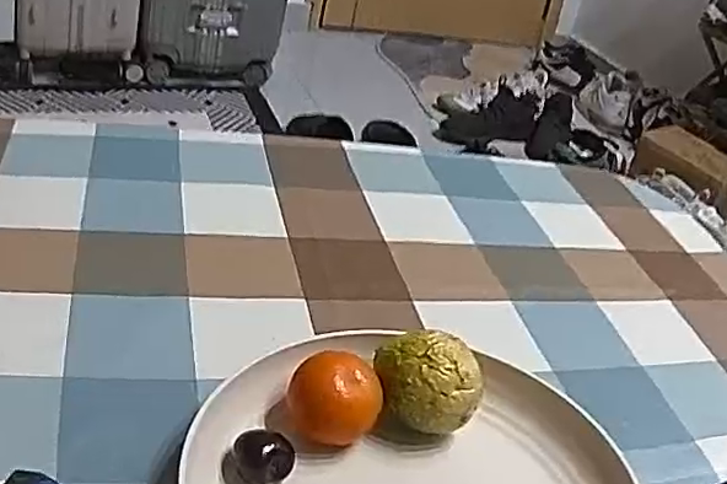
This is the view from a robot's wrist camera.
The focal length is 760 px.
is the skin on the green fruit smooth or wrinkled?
The green fruit's skin is wrinkled.

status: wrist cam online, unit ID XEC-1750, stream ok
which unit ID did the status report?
The status reported unit ID XEC-1750.

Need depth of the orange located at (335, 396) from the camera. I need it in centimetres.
35.3 cm

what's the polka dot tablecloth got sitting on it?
The tablecloth is checked rather than polka dot, and it has a plate of fruit on it.

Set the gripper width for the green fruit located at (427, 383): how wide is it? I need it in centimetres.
5.1 cm

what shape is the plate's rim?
The plate has a curved, rounded rim.

